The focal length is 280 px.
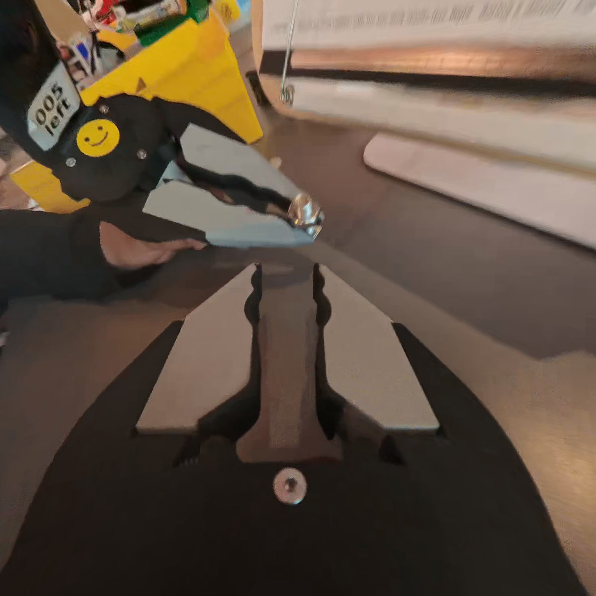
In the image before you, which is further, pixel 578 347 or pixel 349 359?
pixel 578 347

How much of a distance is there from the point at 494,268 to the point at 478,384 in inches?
2.79

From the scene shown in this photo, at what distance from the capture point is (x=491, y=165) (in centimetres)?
20.2

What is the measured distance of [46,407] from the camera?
237 millimetres

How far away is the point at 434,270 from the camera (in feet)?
0.59

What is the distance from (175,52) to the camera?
401 millimetres

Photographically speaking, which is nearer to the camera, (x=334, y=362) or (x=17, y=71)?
(x=334, y=362)

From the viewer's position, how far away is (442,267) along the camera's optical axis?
0.18 metres

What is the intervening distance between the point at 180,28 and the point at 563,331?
1.806ft

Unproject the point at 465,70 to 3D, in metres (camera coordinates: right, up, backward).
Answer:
(0.066, 0.090, -0.111)

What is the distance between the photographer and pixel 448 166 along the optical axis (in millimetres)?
216

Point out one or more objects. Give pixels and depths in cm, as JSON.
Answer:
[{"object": "yellow bin", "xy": [178, 77], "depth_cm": 26.7}]

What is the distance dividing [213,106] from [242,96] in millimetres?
35

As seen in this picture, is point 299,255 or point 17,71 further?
point 299,255

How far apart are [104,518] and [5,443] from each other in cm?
29.9

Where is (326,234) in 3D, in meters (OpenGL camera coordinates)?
(0.023, 0.052, -0.229)

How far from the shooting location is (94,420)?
0.207ft

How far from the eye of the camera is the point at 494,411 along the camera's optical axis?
13.5 cm
